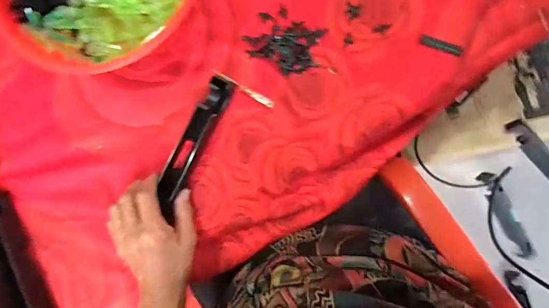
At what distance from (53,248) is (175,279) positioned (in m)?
0.171

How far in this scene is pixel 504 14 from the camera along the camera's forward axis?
0.357 m

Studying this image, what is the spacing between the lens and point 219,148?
0.389 metres

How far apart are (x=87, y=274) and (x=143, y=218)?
0.126 m

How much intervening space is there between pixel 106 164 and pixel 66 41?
0.146 metres

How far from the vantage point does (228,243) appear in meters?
0.407

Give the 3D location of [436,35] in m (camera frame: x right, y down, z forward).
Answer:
(0.177, -0.130, 0.370)

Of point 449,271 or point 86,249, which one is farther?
point 86,249

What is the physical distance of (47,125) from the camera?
0.427 m

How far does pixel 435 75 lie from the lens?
1.208ft

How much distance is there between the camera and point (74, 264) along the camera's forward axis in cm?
40.0

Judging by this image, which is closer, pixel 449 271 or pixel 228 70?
pixel 449 271

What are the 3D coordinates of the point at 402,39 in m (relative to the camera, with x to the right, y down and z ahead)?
(0.142, -0.128, 0.376)

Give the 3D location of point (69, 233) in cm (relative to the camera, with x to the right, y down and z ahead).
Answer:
(-24.6, 9.5, 40.5)

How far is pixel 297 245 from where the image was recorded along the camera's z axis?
39.5cm

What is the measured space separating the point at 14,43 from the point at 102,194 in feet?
0.666

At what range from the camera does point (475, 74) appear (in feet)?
1.187

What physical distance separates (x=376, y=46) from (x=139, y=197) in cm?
30.5

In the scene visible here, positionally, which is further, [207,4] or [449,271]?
[207,4]

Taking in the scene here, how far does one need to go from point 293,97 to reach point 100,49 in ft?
0.715

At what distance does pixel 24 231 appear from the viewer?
0.414 m
